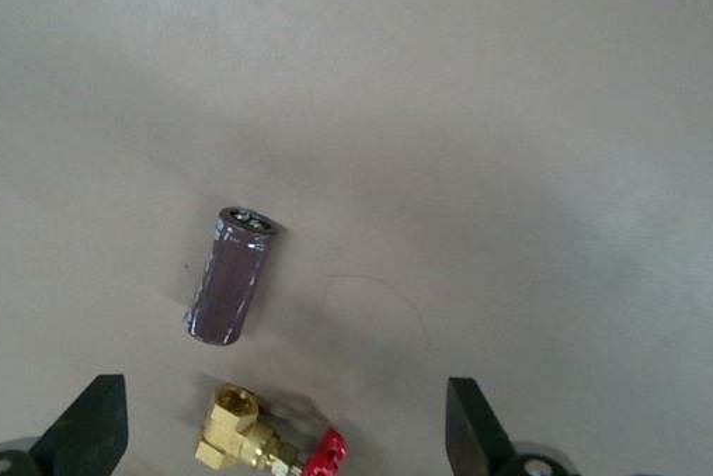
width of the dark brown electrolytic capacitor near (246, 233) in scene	2.4 cm.
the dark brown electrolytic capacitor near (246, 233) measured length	6.6 cm.
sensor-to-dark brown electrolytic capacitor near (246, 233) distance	24.9 cm.
